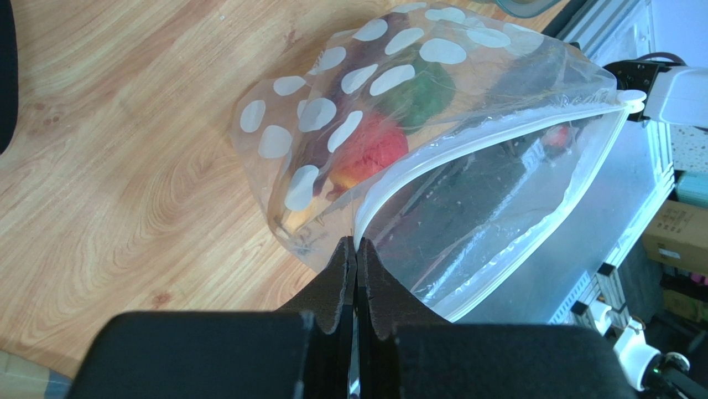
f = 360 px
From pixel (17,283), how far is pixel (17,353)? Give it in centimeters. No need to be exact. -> 6 centimeters
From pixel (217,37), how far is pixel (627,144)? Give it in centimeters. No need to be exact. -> 77 centimeters
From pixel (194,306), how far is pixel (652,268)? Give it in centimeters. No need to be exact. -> 422 centimeters
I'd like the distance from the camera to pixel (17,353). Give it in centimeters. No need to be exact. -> 28 centimeters
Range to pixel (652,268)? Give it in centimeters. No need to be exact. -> 334 centimeters
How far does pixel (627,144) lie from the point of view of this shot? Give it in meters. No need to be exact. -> 0.71 meters
